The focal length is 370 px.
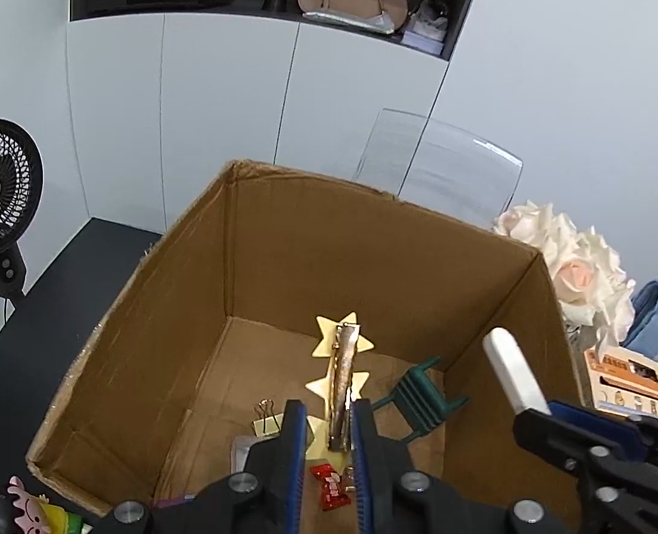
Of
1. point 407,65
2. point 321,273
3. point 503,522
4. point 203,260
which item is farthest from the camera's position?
point 407,65

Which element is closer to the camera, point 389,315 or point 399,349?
point 389,315

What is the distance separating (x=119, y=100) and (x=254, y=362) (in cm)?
113.4

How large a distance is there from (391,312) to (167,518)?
32.7 centimetres

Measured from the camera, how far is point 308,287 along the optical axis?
370 mm

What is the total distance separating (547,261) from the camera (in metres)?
0.315

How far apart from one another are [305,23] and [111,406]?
3.323ft

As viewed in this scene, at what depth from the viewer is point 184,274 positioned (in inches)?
10.50

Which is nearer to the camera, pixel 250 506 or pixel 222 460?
pixel 250 506

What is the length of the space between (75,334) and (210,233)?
246 millimetres

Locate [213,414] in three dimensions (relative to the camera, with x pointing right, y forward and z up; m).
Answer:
(-0.114, 0.334, -0.143)

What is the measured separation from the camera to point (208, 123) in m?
1.084

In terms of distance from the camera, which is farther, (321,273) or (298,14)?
(298,14)

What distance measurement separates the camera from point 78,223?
1384mm

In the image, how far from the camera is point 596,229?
1.092 metres

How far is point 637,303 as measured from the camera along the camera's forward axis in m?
0.661

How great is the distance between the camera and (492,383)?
307 millimetres

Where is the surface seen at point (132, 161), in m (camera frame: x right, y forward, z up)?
(-0.709, 1.191, 0.405)

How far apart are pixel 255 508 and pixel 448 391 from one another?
0.372 m

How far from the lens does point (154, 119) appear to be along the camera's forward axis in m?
1.081

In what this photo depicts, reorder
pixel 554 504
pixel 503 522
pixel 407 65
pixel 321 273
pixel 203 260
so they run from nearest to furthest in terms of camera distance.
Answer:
pixel 503 522
pixel 554 504
pixel 203 260
pixel 321 273
pixel 407 65

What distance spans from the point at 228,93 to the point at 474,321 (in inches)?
38.82

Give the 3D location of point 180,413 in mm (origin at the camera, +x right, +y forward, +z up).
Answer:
(-142, 314, -135)
